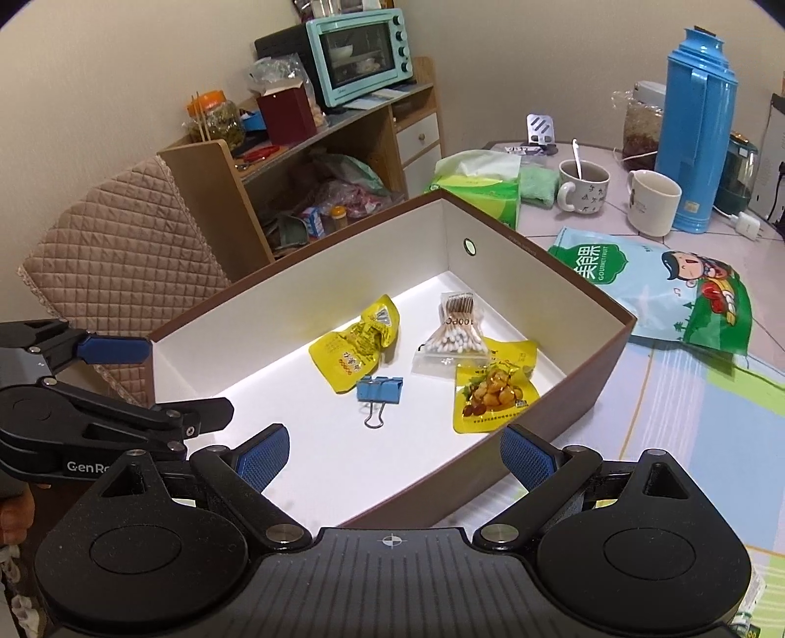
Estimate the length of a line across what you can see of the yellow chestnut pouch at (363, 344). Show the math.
True size ≈ 9.9 cm
Edges: (321, 373), (399, 320)
Apparent size = √((399 − 321)² + (373 − 320)²) = 94 px
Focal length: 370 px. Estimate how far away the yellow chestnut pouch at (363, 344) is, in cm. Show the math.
Depth = focal length × true size ÷ apparent size = 370 × 9.9 ÷ 94 = 39.0 cm
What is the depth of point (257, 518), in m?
0.059
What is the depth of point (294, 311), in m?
0.376
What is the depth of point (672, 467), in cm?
6.9
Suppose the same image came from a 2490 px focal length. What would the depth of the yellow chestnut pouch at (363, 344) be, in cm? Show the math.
Depth = focal length × true size ÷ apparent size = 2490 × 9.9 ÷ 94 = 262.2 cm
